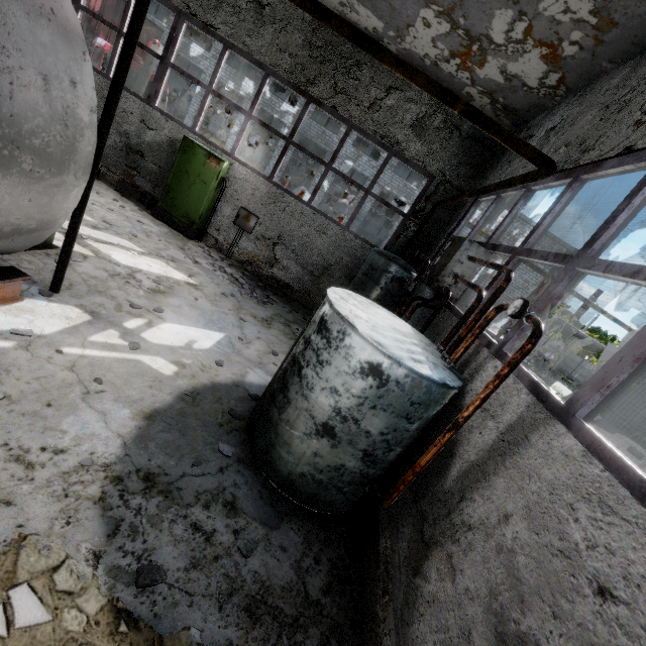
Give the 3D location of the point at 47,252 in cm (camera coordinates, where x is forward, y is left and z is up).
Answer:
(532, 453, 115)

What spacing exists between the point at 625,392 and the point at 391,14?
1817 inches

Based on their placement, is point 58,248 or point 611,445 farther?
point 58,248

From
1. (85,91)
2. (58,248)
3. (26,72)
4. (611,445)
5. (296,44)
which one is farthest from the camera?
(296,44)

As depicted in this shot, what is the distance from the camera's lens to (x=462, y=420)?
309 cm

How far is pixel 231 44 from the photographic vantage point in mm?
8578

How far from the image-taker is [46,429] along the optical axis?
3004mm

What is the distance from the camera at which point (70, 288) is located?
16.0 feet

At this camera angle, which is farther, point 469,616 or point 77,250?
point 77,250

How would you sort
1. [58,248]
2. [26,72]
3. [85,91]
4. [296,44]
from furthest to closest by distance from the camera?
1. [296,44]
2. [58,248]
3. [85,91]
4. [26,72]

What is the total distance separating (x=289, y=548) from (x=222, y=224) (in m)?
8.96

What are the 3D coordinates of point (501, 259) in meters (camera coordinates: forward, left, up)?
(31.25, -17.24, 6.10)

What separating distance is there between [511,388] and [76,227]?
5.51m

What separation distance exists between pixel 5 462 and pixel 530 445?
4.18m

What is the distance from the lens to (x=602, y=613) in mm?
1582

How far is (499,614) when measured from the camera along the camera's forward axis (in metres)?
2.01

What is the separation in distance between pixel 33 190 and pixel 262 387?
3725 mm

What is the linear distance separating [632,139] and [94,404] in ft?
21.3

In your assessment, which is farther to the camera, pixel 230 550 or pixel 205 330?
pixel 205 330

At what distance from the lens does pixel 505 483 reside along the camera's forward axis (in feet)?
8.24

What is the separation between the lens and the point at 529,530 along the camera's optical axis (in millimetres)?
2137

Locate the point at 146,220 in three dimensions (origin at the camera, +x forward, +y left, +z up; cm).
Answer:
(908, 495, 288)

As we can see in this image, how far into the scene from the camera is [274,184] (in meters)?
9.46
